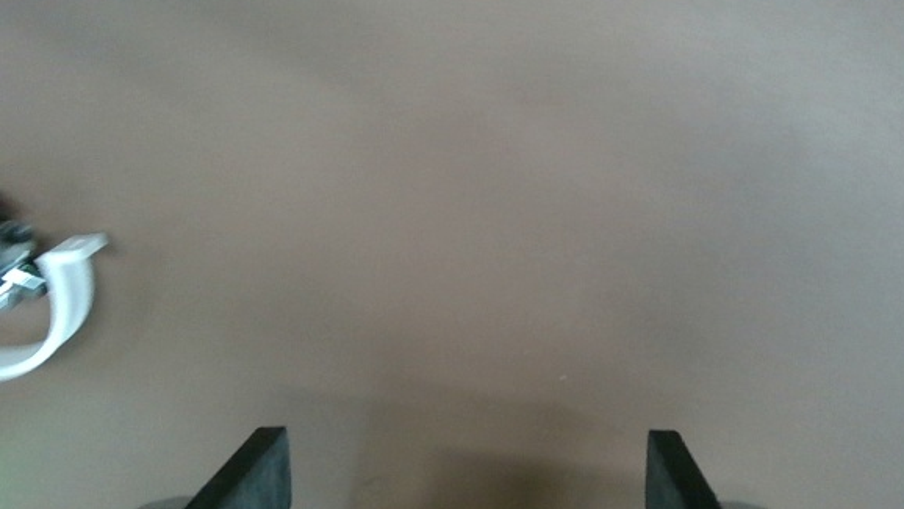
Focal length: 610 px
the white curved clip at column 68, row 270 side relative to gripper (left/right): left
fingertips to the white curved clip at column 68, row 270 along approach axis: 21.6 centimeters
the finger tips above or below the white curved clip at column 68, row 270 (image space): below
